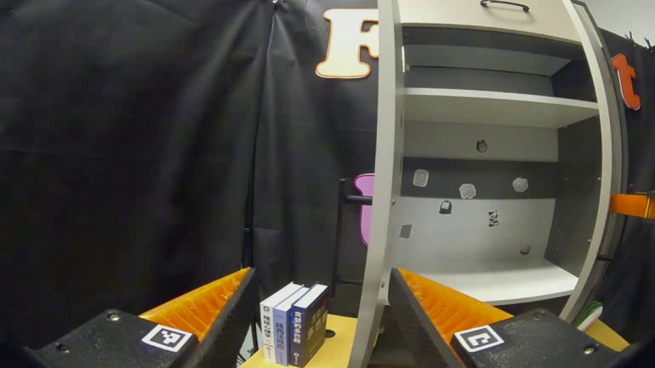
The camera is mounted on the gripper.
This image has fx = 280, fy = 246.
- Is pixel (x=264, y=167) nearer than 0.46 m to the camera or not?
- no
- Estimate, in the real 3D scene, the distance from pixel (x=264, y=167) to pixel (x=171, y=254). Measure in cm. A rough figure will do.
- 43 cm
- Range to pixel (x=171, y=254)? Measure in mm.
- 589 mm
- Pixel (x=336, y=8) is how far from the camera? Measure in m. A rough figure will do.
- 0.76 m
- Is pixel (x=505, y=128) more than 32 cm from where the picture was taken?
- yes
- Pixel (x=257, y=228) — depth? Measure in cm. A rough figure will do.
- 90 cm
